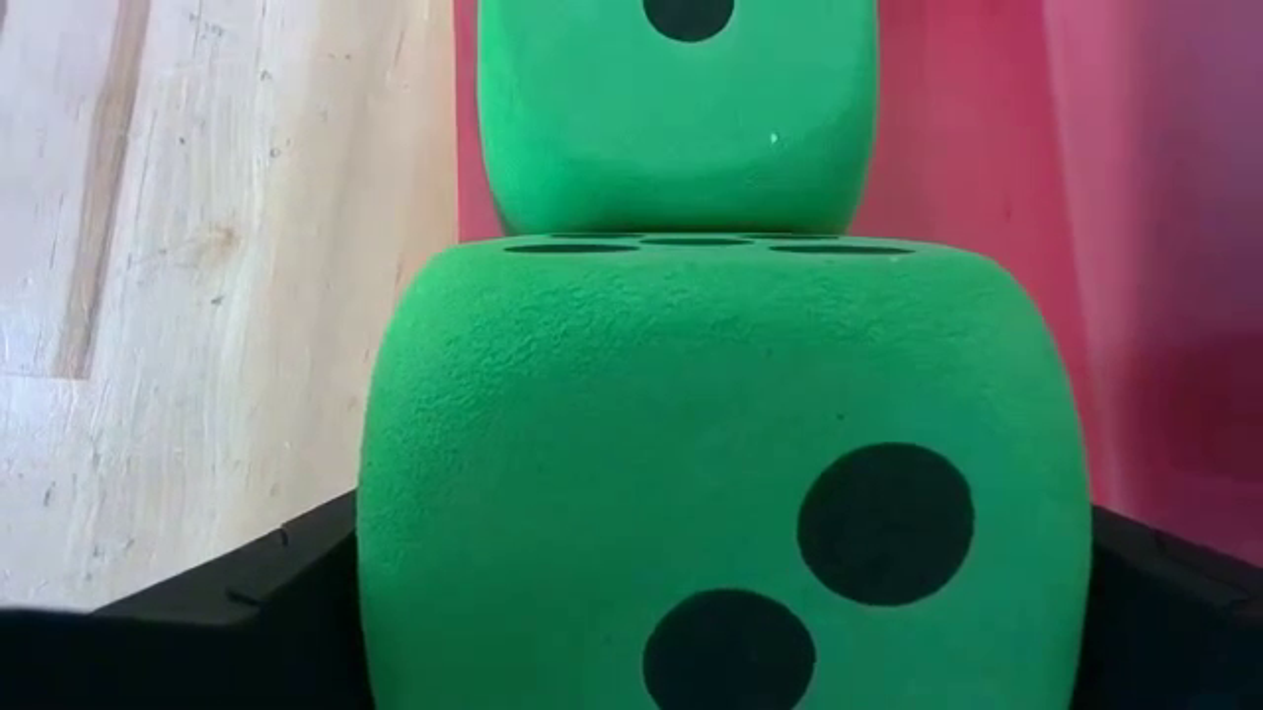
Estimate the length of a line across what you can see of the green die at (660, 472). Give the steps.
Actual span ≈ 7.3 cm
Edges: (362, 472), (1084, 472)
Span in pixels = 1084 - 362 = 722 px
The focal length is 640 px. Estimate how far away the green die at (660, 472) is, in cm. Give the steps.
Depth = focal length · actual span / span in pixels = 640 · 7.3 / 722 = 6.5 cm
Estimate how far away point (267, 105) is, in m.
0.20
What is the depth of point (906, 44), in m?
0.20
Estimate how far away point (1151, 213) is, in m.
0.17
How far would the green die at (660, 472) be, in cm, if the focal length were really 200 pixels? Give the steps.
Depth = focal length · actual span / span in pixels = 200 · 7.3 / 722 = 2.0 cm
